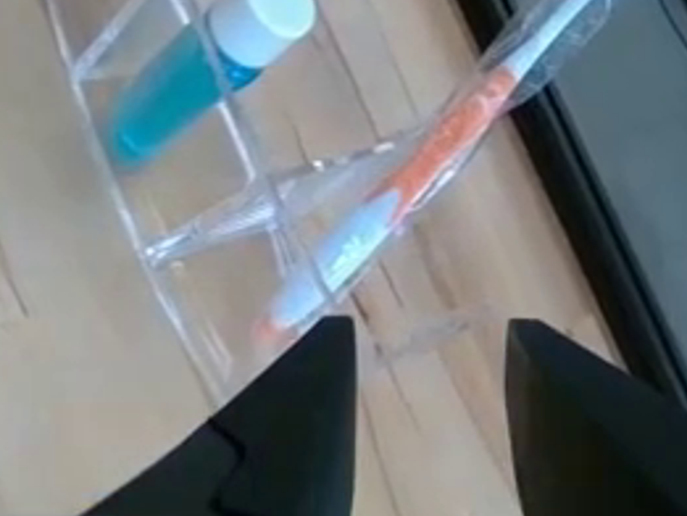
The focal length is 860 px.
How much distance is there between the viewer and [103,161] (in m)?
0.288

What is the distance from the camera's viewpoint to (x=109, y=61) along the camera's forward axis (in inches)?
11.78

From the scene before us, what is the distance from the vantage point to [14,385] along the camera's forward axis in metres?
0.250

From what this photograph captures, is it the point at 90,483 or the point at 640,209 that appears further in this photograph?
the point at 640,209

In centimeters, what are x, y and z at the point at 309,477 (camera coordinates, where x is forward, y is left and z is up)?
(6.7, 0.3, -1.7)

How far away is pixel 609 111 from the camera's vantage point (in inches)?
84.84

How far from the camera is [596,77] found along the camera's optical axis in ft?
7.131

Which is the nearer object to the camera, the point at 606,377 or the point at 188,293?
the point at 606,377

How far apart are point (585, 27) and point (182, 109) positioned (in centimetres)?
12.1

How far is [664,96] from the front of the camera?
7.760 ft

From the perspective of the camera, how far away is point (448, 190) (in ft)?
1.288

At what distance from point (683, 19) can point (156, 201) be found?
105.21 inches

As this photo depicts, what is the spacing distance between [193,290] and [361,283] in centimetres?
7.6

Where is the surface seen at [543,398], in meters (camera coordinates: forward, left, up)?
(0.088, -0.021, -0.014)

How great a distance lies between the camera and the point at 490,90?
0.250m

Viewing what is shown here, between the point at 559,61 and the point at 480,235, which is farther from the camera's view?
the point at 480,235

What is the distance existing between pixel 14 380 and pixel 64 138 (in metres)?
0.081

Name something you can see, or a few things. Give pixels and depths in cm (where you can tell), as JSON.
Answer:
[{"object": "holder", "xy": [296, 72]}, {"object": "teal tube", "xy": [198, 64], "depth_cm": 24.1}, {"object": "orange toothbrush", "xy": [427, 148], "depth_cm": 25.9}]
